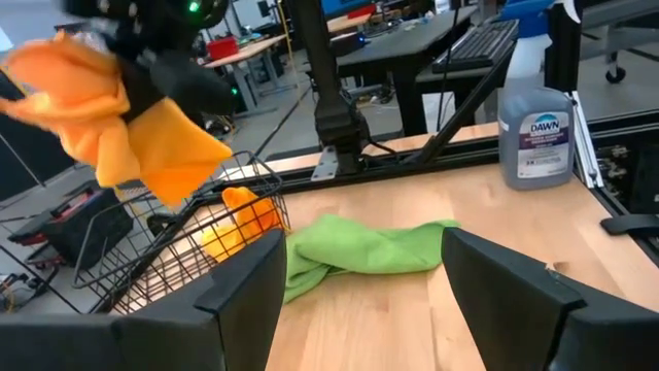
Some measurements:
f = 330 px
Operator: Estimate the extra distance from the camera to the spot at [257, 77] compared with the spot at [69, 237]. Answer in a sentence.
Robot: It's 3.14m deeper.
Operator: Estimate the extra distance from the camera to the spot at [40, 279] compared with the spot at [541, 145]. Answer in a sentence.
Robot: It's 1.72m deeper.
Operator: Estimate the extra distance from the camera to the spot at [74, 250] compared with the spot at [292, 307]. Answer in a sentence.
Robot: It's 1.88m deeper.
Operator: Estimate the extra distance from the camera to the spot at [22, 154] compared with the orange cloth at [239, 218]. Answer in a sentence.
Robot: It's 3.32m deeper.
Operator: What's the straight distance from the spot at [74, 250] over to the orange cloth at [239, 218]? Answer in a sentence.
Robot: The distance is about 2.53m.
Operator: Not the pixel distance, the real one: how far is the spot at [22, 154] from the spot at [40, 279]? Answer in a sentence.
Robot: I'd say 2.49m.
